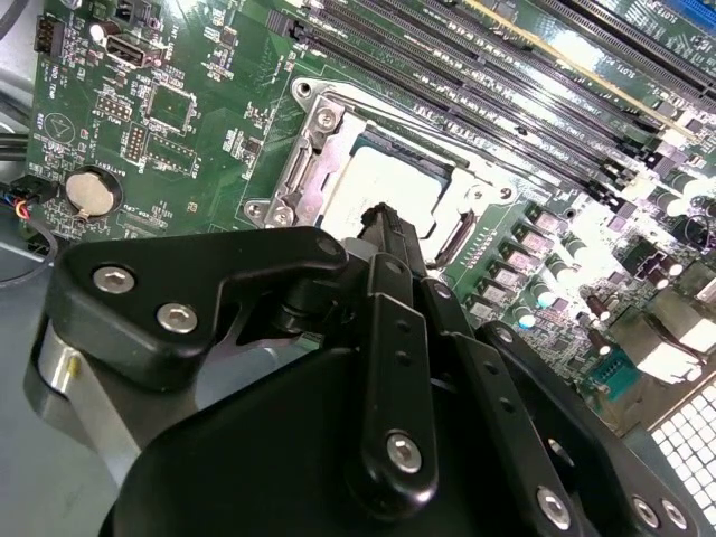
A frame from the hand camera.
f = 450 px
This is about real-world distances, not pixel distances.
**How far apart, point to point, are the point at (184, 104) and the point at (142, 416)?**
14.4 cm.

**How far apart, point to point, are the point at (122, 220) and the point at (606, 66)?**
21.2 cm.

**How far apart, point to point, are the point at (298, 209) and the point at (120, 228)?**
8.6 cm.

